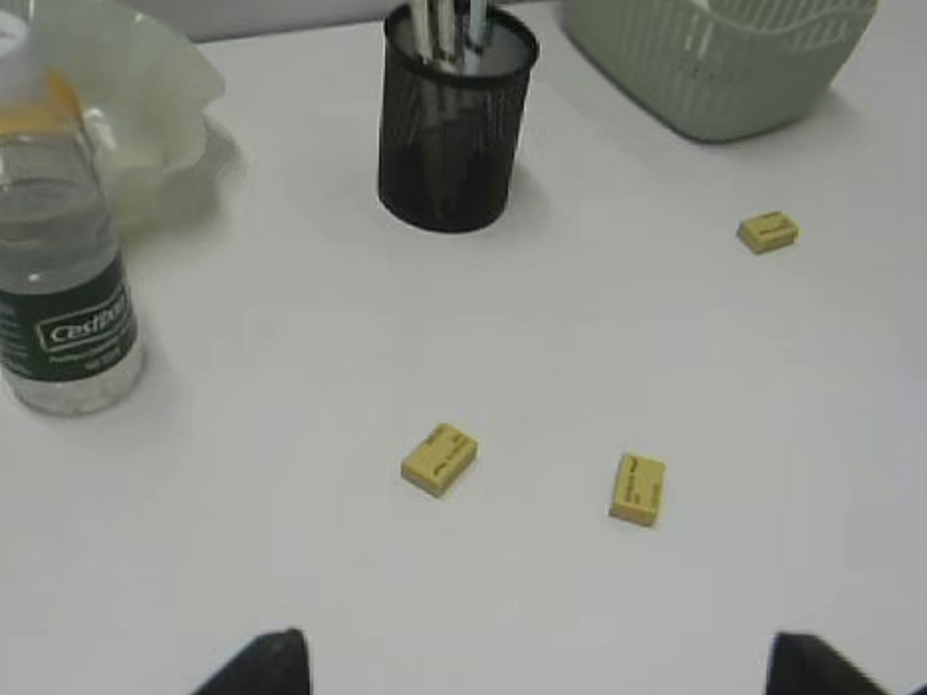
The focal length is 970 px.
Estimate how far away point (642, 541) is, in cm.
43.9
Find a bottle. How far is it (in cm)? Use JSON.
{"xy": [34, 237], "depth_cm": 36.4}
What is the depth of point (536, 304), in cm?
52.9
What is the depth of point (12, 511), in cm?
39.9
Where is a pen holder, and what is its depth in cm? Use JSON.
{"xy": [449, 120], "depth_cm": 50.8}
